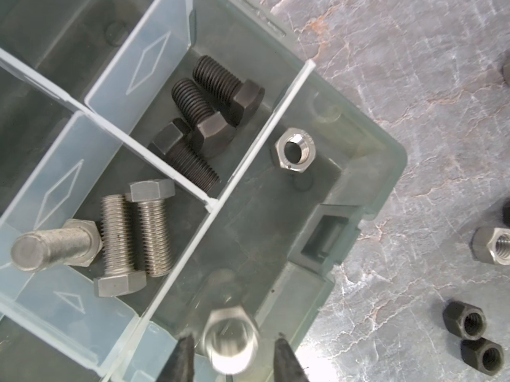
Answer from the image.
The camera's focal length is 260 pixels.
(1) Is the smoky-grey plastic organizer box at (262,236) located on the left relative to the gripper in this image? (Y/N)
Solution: N
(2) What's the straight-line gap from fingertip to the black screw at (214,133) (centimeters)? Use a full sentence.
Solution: Measured from the fingertips, the black screw at (214,133) is 9.3 centimeters away.
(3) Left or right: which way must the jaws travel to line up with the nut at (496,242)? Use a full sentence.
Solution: Relative to the gripper, the nut at (496,242) is on the right.
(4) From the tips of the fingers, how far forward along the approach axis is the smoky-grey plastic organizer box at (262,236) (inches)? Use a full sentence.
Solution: The remaining forward travel before the fingers are even with the smoky-grey plastic organizer box at (262,236) is 2.9 inches.
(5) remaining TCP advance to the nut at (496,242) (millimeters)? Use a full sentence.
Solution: Looking down the gripper's axis, the fingertips are behind the nut at (496,242) by 87 millimeters.
